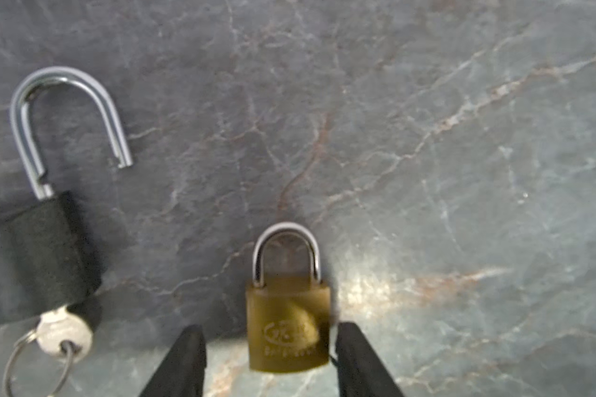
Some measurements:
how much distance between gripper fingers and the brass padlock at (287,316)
0.5 inches

